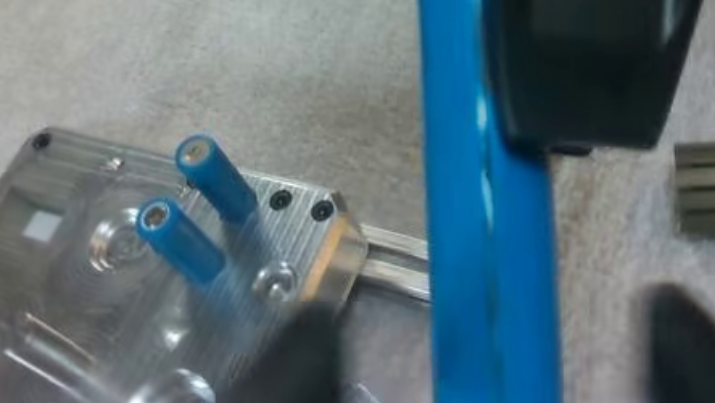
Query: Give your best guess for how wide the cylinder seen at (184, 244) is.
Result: 0.019 metres
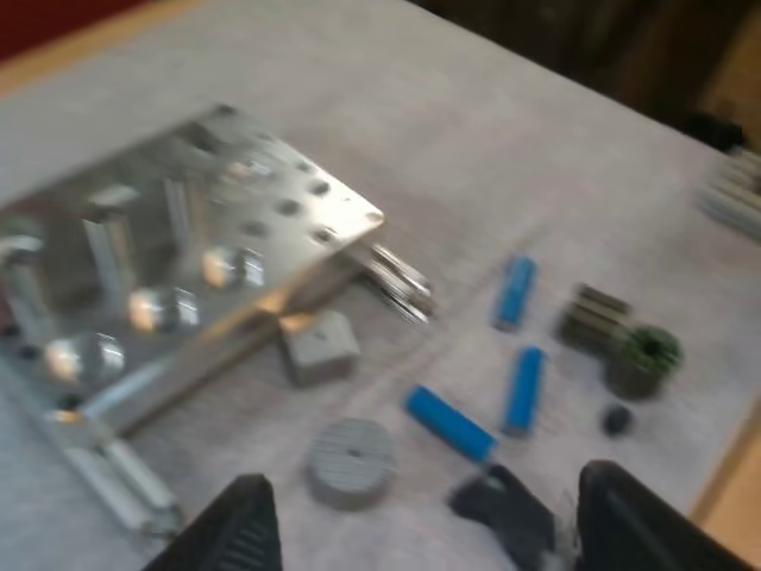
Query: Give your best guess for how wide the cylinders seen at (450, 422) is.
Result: 0.021 metres
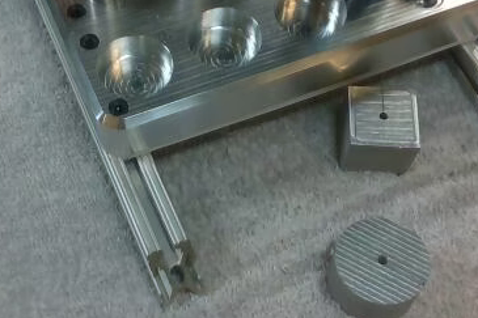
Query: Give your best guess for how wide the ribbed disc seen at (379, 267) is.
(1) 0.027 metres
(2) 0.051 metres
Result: 2
